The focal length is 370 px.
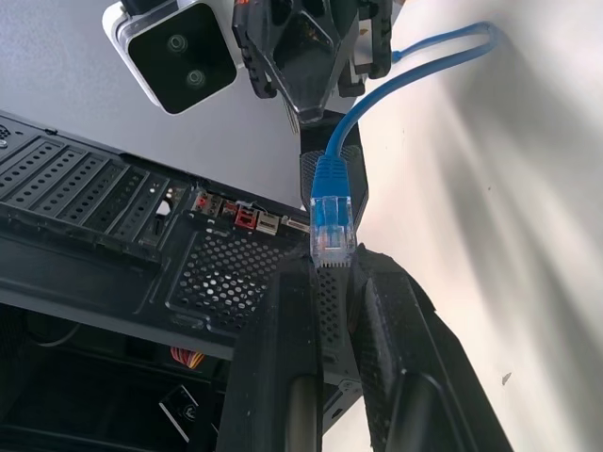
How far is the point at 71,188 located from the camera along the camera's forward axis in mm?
318

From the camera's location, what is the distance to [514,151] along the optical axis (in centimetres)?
20.2

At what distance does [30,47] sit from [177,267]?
2.608 feet

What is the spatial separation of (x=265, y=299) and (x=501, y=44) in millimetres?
254

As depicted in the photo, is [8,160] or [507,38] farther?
[8,160]

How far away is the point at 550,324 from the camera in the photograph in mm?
152

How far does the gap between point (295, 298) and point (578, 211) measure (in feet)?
0.474

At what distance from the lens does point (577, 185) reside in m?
0.158

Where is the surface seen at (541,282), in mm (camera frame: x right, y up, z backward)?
(105, -24, -162)

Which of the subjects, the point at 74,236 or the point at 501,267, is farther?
the point at 74,236

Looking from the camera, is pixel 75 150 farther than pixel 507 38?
Yes

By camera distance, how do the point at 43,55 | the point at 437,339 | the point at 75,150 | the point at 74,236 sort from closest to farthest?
the point at 437,339 → the point at 74,236 → the point at 75,150 → the point at 43,55

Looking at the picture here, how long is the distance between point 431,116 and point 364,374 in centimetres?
27.9

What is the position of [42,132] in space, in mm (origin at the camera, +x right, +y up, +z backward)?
(-256, 95, -362)

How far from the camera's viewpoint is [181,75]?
16.7 centimetres

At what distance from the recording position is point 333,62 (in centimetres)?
10.4

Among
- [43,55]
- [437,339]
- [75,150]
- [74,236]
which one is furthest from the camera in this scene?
[43,55]

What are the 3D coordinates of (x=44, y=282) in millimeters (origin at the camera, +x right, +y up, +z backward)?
(-175, -37, -250)

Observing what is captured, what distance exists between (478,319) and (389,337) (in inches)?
6.02

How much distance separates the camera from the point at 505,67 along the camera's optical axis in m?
0.230

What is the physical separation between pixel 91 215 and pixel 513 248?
306 millimetres

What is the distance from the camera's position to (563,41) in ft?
0.621

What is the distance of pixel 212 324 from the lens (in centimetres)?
27.5
